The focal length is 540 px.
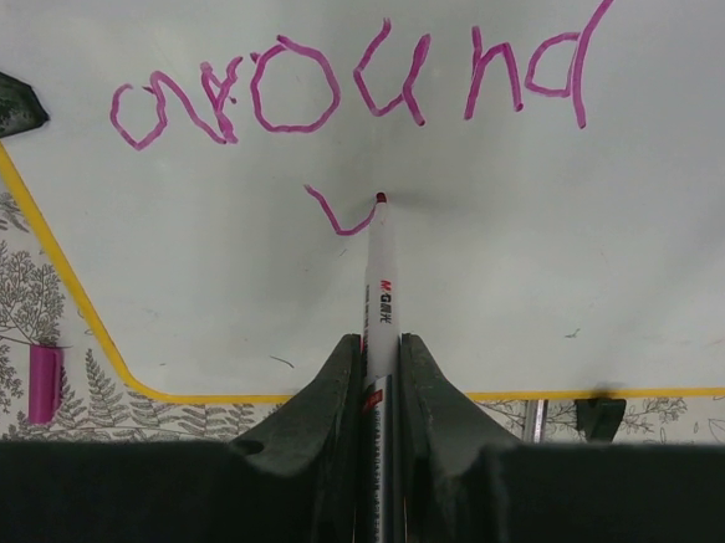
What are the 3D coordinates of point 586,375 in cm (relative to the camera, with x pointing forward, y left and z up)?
(25.4, -10.8, -5.1)

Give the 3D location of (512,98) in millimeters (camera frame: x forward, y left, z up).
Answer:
(162, -46, 52)

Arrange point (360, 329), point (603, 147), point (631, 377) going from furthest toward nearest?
point (631, 377), point (360, 329), point (603, 147)

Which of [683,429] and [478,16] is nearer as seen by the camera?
[478,16]

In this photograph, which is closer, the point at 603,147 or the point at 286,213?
the point at 603,147

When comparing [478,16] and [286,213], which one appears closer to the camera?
[478,16]

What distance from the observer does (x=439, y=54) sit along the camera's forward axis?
0.154m

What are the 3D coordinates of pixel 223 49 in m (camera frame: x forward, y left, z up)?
(0.155, 0.039, 0.063)

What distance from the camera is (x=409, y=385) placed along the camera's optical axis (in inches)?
4.13

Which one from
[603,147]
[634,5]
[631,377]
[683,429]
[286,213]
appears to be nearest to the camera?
[634,5]

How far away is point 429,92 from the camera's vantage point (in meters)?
0.161

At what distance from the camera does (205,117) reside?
0.169 m

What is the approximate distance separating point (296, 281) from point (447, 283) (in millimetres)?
60

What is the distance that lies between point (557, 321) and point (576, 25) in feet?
0.404

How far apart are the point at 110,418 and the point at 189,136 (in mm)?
192

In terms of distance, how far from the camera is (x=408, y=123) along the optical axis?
0.552ft

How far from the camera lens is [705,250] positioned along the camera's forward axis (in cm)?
20.0

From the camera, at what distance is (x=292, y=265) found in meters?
0.209

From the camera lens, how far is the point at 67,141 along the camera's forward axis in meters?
0.176

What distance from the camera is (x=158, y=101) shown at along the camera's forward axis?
0.166 m

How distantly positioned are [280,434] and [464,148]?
4.78 inches

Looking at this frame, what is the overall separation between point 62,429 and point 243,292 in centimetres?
15.9

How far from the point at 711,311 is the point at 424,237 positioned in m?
0.133
